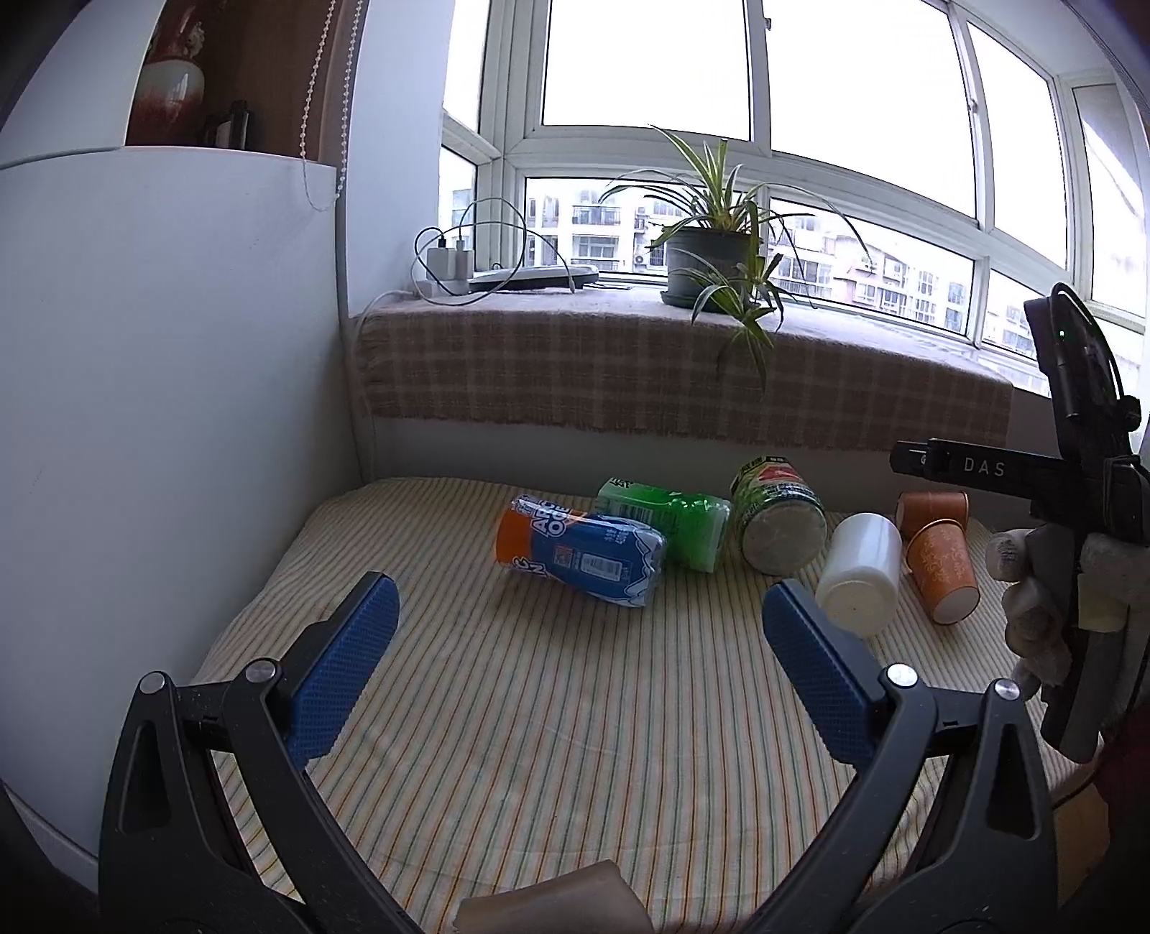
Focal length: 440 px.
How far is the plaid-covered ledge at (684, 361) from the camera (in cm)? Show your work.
Physical size ~ 14.0 cm
Edges: (678, 436), (688, 313)
Apparent size = sqrt((688 - 678)**2 + (436 - 313)**2) = 123 px
Distance from the camera = focal length * physical size / apparent size = 440 * 14.0 / 123 = 50.1 cm
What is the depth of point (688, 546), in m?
0.348
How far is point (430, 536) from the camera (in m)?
0.404
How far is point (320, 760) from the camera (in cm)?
18.3
